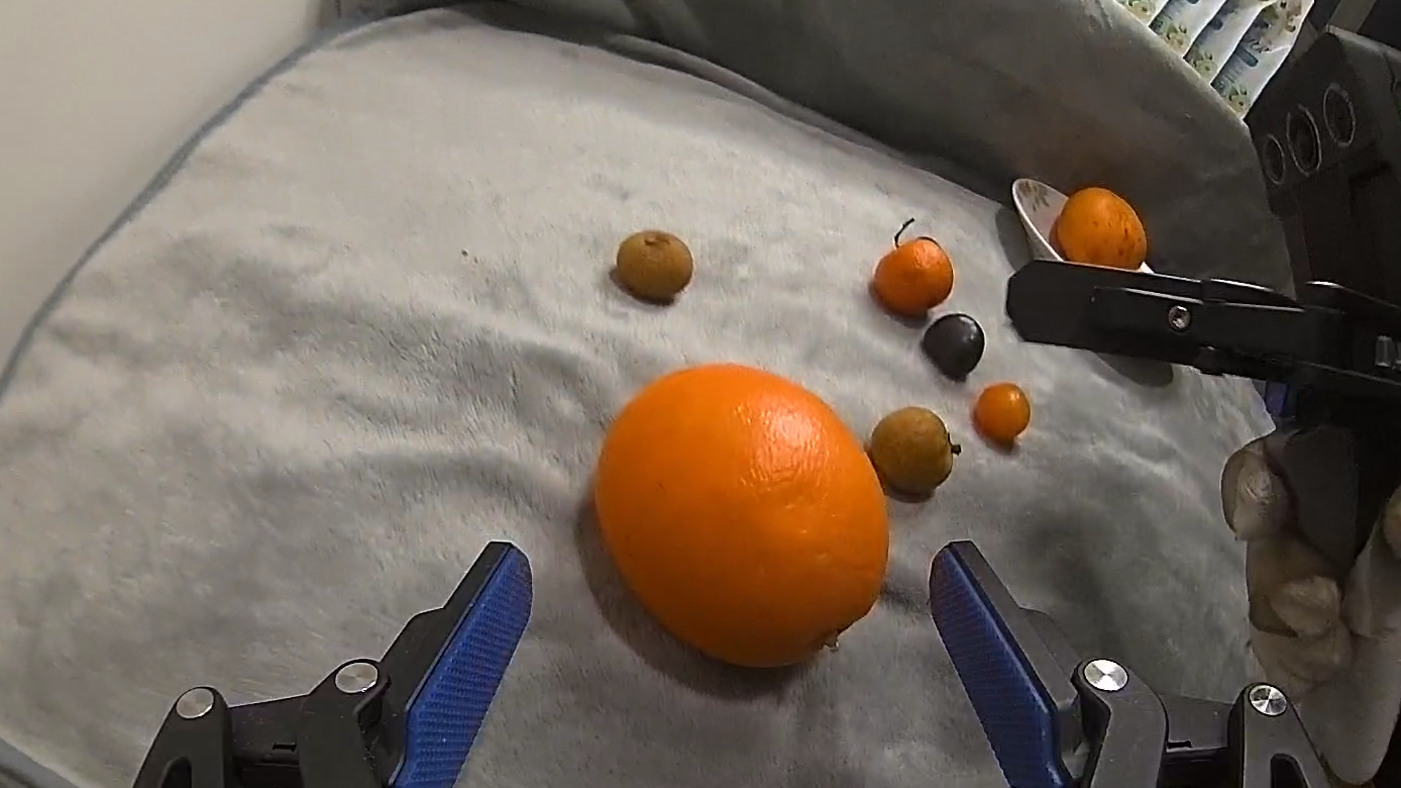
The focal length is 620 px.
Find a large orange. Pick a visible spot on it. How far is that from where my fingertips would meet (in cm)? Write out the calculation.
Where the fingertips would meet: pixel (730, 546), depth: about 13.1 cm
Large orange: pixel (740, 503), depth: about 11.3 cm
Forward = object depth - fingertip depth = 11.3 - 13.1 = -1.8 cm
Right of the fingertips: about 0.2 cm
Down from the fingertips: about -1.3 cm
Distance = sqrt(forward^2 + right^2 + down^2) = sqrt((-1.8)^2 + 0.2^2 + (-1.3)^2) = 2.2 cm
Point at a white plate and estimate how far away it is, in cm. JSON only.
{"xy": [1037, 197], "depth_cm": 42.1}
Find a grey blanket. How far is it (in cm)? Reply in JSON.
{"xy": [358, 348], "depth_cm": 15.8}
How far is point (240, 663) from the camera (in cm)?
9.4
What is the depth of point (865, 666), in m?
0.15
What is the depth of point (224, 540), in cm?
10.8
